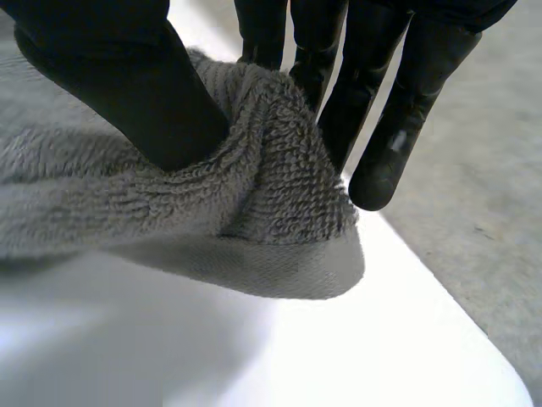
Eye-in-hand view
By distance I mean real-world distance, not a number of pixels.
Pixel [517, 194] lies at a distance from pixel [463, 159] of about 0.09 metres.
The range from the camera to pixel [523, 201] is 0.50 metres.
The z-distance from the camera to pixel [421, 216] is 0.59 metres.
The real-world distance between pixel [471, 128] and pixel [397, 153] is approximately 0.50 metres.
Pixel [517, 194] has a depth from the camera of 0.51 metres.
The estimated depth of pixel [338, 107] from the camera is 0.14 metres.
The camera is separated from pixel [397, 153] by 0.12 metres.
